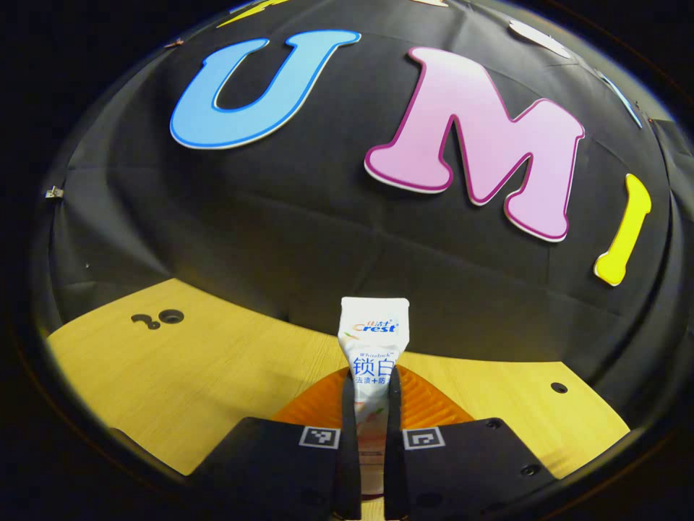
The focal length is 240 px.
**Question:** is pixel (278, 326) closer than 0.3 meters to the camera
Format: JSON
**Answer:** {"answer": false}

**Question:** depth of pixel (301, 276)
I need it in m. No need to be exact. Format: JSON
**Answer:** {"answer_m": 0.37}

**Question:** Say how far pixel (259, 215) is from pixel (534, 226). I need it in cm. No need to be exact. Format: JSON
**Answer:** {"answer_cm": 42}

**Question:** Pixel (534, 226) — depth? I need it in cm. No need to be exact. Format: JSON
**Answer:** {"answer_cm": 26}

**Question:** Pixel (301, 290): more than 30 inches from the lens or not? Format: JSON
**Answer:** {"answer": false}

